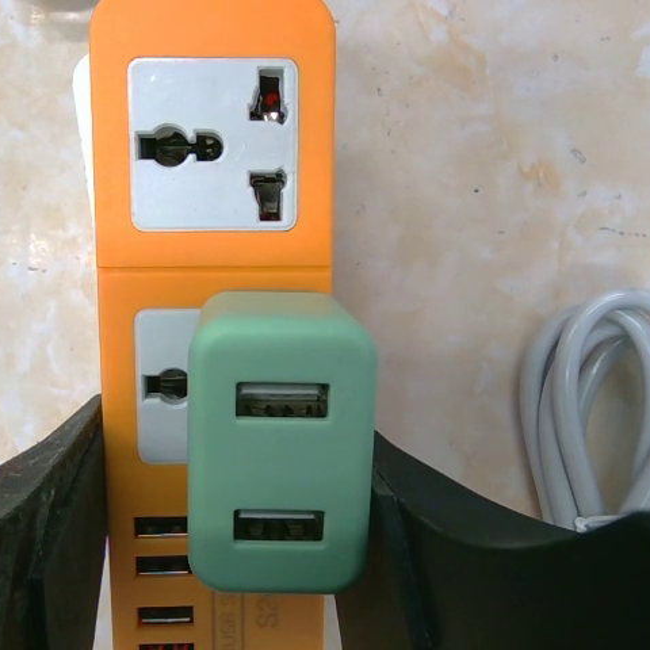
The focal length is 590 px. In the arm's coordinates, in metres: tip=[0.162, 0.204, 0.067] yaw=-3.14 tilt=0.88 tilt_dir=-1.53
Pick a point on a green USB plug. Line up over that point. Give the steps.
Green USB plug: pixel (282, 459)
Going straight down, the gripper lands at: (224, 409)
Error right in the image ~ 0.012 m
Error up in the image ~ 0.002 m
Image right, in the arm's axes = (cos(yaw), sin(yaw)) = (cos(-3.14), sin(-3.14)) = (-1.000, -0.002)
Image up, in the arm's axes = (-sin(yaw), cos(yaw)) = (0.002, -1.000)
Move = error right * image right + error up * image up = 0.012 * (-1.000, -0.002) + 0.002 * (0.002, -1.000) = (-0.012, -0.002) m
New position = tip + move = (0.162, 0.204) + (-0.012, -0.002) = (0.150, 0.202) m
Distance to move = sqrt((-0.012)**2 + (-0.002)**2) = 0.012 m
Lined up already (within 0.02 m)? 0.012 < 0.02, so yes
